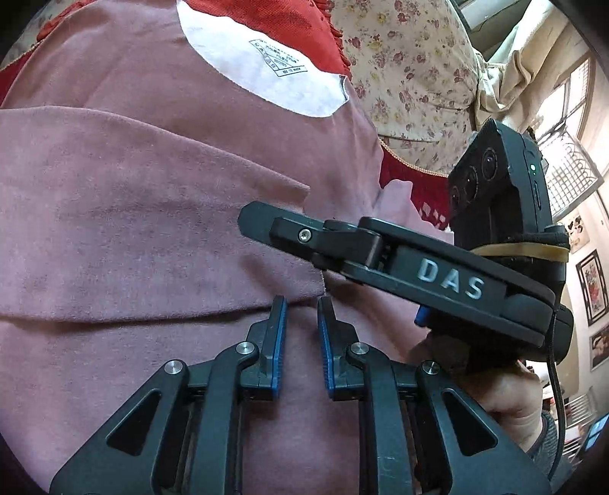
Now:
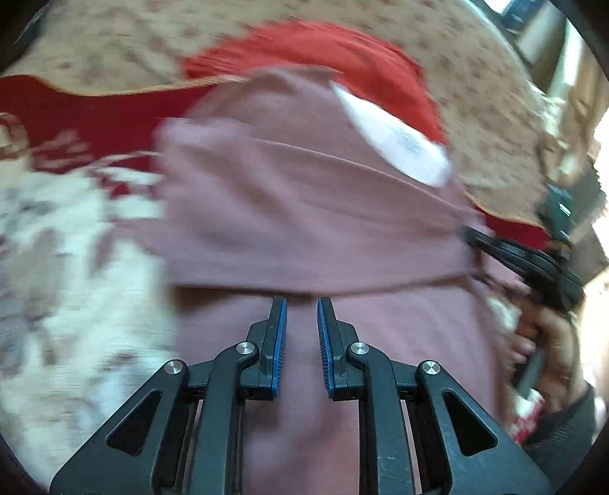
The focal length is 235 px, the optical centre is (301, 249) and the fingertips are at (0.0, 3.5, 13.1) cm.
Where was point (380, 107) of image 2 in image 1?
[245, 25]
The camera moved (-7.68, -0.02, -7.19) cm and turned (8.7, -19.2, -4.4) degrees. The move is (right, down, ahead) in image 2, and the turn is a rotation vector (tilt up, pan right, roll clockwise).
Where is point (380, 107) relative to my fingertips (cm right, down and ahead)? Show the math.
In image 1: (245, 25)
Lens distortion: too large to triangulate
Estimated depth ~ 22.3 cm
Right of the camera ~ 8.9 cm
Down from the camera ~ -16.3 cm
From the fingertips = (right, down, depth) - fingertips = (8.9, -16.3, 22.3) - (0.0, 3.5, 13.1) = (8.9, -19.8, 9.2) cm
Would the fingertips close on that exact spot? no
